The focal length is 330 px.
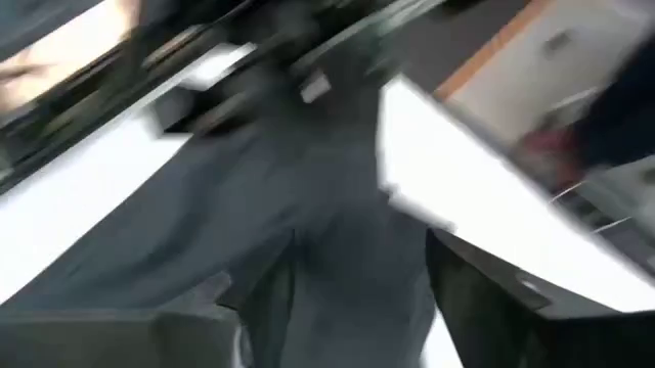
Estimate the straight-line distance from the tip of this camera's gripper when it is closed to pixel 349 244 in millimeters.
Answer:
198

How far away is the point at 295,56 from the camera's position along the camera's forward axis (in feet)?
0.535

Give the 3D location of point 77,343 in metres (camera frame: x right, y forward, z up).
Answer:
(-0.028, 0.036, -0.017)

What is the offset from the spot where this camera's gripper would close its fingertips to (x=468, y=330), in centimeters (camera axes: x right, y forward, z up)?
(2.1, -3.5, -1.3)

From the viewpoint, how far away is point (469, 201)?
0.317 metres

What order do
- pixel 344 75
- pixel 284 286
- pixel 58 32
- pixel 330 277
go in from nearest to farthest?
pixel 284 286 < pixel 344 75 < pixel 330 277 < pixel 58 32

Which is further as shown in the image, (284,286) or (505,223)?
(505,223)

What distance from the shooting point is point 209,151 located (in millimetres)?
355

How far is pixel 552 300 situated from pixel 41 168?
477mm

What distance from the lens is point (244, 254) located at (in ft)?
1.014

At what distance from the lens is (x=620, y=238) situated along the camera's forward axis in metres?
0.272

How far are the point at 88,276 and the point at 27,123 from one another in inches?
7.65

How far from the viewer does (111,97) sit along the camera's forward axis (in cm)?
37.7

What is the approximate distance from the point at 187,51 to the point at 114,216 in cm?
21.0

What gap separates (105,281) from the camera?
30.1 cm

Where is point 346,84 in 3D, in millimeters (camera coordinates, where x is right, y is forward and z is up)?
(8, 171, 53)

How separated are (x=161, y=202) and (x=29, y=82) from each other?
0.234 meters

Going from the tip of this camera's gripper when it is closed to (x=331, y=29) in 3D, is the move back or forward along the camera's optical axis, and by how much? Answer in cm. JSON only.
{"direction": "forward", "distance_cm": 4.7}

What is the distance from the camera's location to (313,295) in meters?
0.290

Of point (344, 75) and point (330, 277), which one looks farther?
point (330, 277)

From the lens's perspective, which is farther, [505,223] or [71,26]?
[71,26]

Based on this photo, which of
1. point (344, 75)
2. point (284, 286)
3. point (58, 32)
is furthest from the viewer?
point (58, 32)

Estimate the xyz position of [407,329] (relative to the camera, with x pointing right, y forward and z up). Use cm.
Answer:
(6.4, 27.4, -11.8)

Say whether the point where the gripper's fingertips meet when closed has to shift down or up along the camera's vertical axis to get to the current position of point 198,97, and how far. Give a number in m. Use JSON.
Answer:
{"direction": "up", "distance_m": 0.070}

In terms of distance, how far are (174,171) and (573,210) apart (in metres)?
0.380

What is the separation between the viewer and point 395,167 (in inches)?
13.29

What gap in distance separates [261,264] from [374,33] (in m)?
0.127
